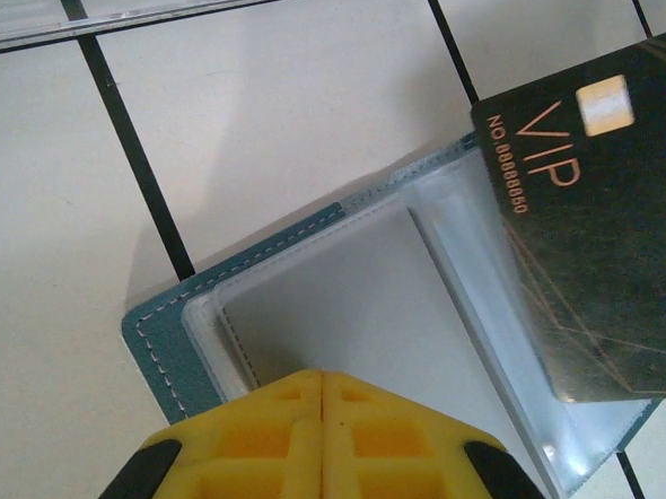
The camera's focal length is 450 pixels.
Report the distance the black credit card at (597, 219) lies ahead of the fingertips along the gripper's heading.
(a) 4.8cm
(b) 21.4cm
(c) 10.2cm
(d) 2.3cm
d
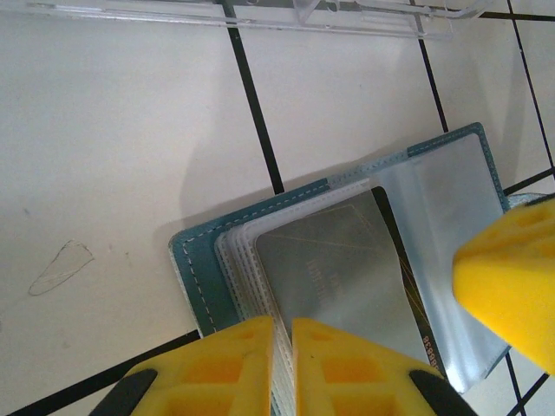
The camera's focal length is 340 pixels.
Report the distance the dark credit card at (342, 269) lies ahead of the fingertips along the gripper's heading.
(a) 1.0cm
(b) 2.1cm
b
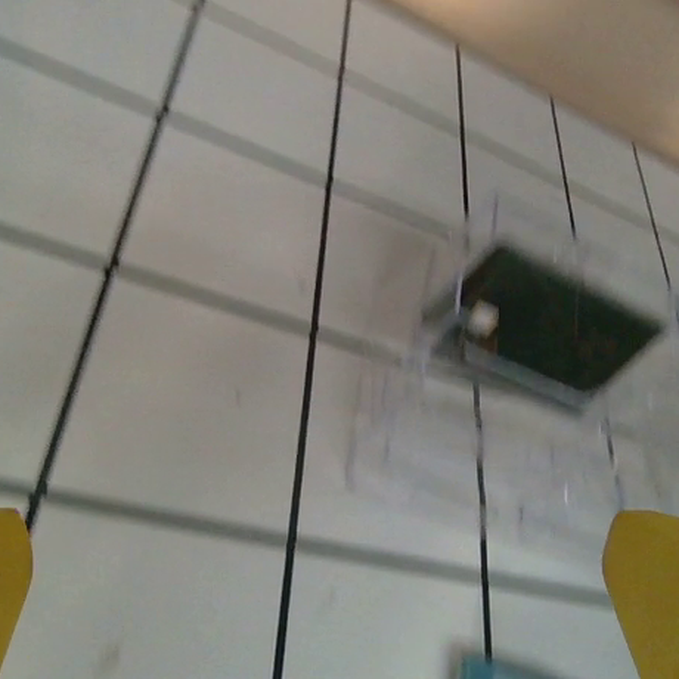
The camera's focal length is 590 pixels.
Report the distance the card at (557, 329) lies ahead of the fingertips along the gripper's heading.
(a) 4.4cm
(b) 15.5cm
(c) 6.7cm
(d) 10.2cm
b
